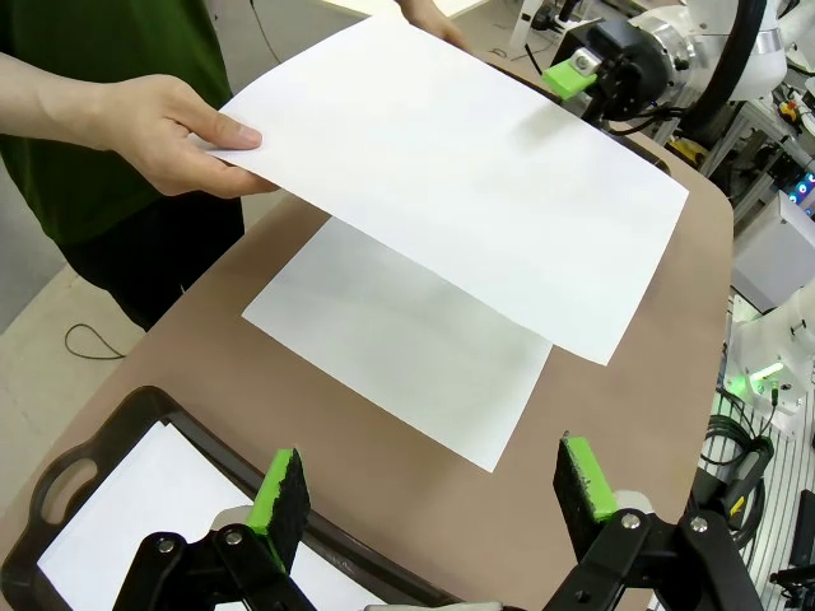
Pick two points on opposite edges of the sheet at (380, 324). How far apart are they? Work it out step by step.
True size: about 29.3 cm
Endpoints: (285, 267), (522, 409)
Size in pixels = sqrt((522 - 285)^2 + (409 - 267)^2) = 276 px
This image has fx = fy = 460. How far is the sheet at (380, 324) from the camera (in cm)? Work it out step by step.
Depth = focal length * true size / size in pixels = 460 * 29.3 / 276 = 48.8 cm
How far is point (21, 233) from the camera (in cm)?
118.6
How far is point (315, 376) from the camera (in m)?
0.438
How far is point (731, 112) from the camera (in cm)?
181.9
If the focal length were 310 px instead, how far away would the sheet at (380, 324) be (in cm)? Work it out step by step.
Depth = focal length * true size / size in pixels = 310 * 29.3 / 276 = 32.9 cm
